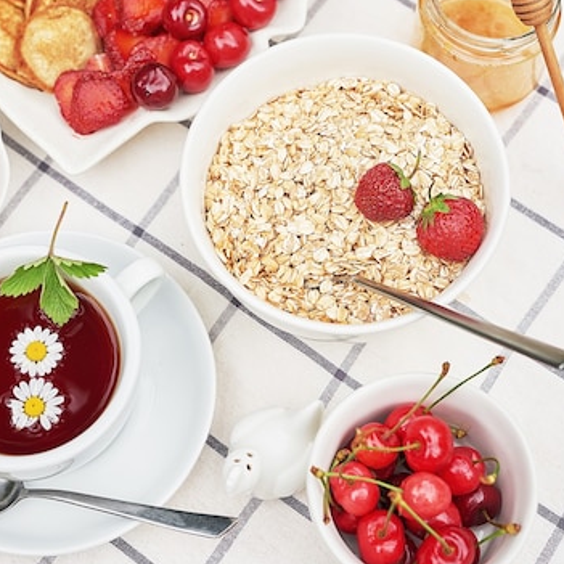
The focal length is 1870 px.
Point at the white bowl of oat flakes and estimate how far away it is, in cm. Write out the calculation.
Pixel: (315, 172)
Edge pixels: (196, 249), (482, 105)
Apparent span = sqrt((482 - 196)^2 + (249 - 105)^2) = 320 px
True span ≈ 15.2 cm
Depth = focal length * true span / apparent span = 1870 * 15.2 / 320 = 88.8 cm
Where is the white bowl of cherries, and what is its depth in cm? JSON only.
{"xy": [423, 486], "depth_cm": 78.3}
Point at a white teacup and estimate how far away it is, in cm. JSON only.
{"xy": [24, 367], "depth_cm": 84.6}
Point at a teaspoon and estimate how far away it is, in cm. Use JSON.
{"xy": [10, 492], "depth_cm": 84.7}
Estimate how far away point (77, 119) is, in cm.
91.9
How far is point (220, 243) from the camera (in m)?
0.880
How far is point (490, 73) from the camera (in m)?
0.916
